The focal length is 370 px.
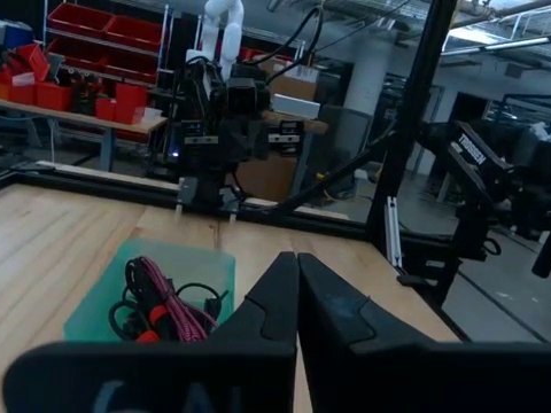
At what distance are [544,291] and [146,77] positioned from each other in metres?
4.172

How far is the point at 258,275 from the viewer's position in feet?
1.833

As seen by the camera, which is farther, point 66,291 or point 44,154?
point 44,154

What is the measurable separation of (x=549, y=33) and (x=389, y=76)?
191.7 cm

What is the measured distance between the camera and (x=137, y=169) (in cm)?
338.1

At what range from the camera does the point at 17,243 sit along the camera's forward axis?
483 millimetres

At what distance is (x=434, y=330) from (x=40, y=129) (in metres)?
3.793

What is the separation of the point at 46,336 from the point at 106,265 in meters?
0.151

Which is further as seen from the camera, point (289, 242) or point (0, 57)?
point (0, 57)

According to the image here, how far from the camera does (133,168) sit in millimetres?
3414

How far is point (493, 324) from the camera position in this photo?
251.4 cm

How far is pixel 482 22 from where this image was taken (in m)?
4.861

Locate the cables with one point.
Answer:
(163, 309)

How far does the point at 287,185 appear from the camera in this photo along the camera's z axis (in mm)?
2715

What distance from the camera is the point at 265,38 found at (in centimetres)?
494.4

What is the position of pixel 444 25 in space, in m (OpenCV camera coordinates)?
(0.323, -0.345, 0.716)

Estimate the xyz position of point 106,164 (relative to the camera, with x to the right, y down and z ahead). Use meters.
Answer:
(-1.165, -0.287, 2.520)

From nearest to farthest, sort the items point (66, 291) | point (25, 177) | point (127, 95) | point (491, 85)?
point (66, 291) → point (25, 177) → point (127, 95) → point (491, 85)
